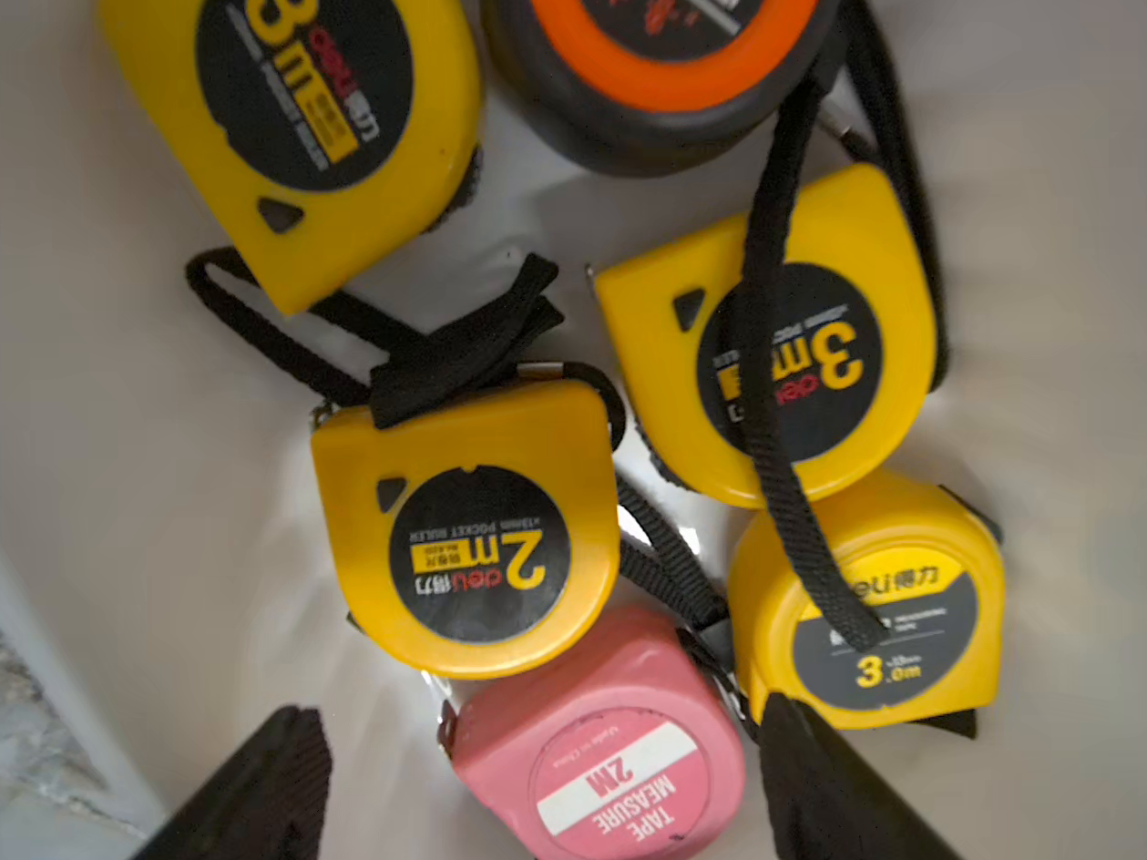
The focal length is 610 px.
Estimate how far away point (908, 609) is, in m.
0.127
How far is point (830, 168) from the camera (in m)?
0.124
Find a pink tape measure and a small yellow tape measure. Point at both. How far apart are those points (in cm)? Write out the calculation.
Pink tape measure: pixel (594, 749), depth ≈ 14.2 cm
Small yellow tape measure: pixel (916, 548), depth ≈ 12.2 cm
Offset in the image plane ≈ 7.9 cm
Depth offset = 14.2 - 12.2 = 2.0 cm
Distance = √(offset in the image plane² + depth offset²) = √(7.9² + 2.0²) = 8.1 cm
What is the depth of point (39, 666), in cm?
8.3
